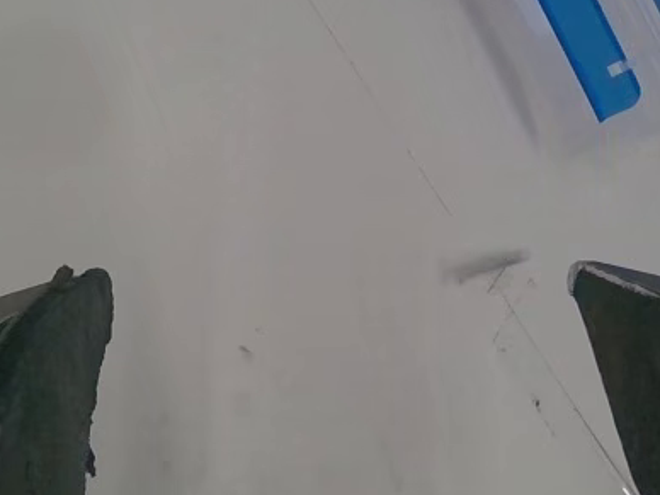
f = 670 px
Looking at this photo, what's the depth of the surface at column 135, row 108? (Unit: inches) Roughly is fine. ~6 inches
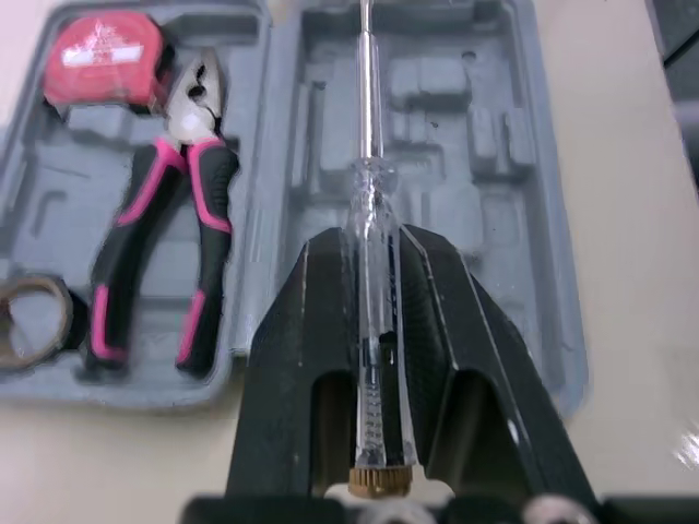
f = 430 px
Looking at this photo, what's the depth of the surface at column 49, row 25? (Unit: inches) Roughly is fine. ~8 inches
